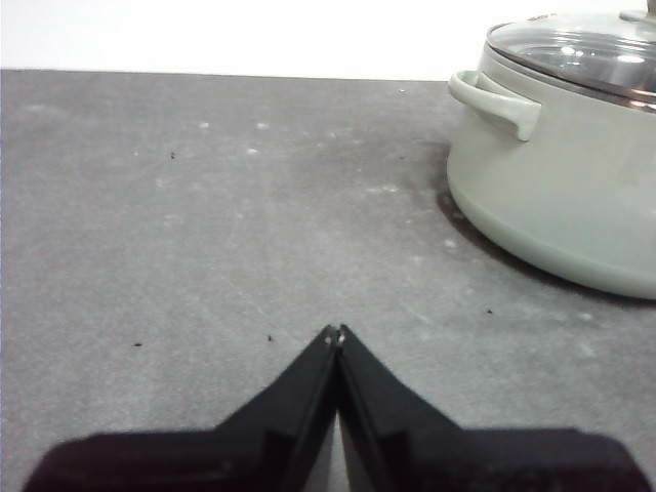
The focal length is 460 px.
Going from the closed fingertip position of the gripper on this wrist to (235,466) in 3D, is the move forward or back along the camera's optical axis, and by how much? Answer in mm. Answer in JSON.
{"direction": "back", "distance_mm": 80}

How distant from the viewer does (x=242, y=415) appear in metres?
0.084

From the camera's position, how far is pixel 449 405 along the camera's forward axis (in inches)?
9.75

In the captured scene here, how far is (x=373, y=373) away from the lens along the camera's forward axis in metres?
0.099

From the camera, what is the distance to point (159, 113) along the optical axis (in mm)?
540

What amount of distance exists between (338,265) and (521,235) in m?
0.129

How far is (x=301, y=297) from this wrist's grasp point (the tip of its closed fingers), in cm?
17.3

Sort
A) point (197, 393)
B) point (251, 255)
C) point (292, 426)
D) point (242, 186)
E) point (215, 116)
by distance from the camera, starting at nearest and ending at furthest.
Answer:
point (292, 426), point (197, 393), point (251, 255), point (242, 186), point (215, 116)

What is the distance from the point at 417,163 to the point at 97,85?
1.385ft

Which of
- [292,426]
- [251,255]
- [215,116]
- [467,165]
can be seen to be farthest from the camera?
[215,116]

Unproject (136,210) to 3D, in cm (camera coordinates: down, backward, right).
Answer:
(-2.9, -36.9, -15.7)

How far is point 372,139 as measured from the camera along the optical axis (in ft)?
1.744

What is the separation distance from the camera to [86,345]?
25.7 cm

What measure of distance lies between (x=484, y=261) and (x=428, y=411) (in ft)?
0.939

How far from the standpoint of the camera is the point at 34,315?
0.889 ft

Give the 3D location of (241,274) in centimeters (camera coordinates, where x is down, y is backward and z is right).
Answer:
(1.9, -31.8, -6.4)

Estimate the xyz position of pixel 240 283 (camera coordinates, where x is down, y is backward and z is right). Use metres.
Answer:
(0.024, -0.310, -0.064)

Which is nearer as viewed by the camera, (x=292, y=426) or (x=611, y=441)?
(x=611, y=441)

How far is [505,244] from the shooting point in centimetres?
34.1

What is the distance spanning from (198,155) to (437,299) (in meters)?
0.280

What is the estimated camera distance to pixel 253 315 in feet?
0.943

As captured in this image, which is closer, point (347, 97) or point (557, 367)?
point (557, 367)

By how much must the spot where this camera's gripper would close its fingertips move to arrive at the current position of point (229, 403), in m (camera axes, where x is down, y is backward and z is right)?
(0.053, -0.104, -0.054)

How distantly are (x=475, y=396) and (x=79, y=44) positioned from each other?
0.668 metres

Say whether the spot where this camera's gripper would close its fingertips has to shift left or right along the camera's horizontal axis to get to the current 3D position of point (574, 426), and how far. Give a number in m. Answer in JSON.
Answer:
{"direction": "right", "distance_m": 0.124}

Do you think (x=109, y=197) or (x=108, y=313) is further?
(x=109, y=197)

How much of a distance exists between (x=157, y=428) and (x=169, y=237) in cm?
15.8
